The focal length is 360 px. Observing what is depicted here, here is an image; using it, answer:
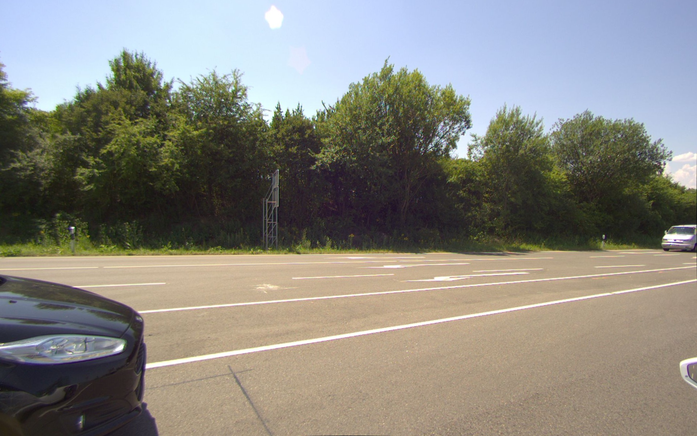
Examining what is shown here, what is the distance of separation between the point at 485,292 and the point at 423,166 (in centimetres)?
2353

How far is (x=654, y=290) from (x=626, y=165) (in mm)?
31543

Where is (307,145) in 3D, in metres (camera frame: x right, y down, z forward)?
(-2.78, -4.65, 22.92)

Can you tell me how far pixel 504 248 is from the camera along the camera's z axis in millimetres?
22461

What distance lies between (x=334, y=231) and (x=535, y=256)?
11999mm

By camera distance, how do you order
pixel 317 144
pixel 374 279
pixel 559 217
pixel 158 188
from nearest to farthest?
pixel 374 279
pixel 158 188
pixel 317 144
pixel 559 217

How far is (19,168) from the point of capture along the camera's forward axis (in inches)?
710

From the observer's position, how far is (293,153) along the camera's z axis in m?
22.5

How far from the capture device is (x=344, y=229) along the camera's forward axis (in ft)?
79.3

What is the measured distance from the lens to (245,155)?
68.1ft

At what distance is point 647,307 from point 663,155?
35.5 metres

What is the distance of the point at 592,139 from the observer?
104 feet

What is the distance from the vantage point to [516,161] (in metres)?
29.2

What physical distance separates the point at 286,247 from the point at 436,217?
47.0ft

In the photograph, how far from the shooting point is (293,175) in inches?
938

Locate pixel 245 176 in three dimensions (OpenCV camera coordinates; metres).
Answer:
(-6.33, -2.54, 21.34)

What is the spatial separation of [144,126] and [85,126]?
364cm

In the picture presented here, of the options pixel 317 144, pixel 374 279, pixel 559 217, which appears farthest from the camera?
pixel 559 217

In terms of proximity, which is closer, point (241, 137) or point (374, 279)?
point (374, 279)

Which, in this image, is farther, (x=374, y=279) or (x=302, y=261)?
(x=302, y=261)

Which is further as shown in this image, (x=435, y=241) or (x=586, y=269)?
(x=435, y=241)

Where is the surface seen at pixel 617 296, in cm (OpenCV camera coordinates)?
(550, 151, 739)

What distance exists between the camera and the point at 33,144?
19568 millimetres
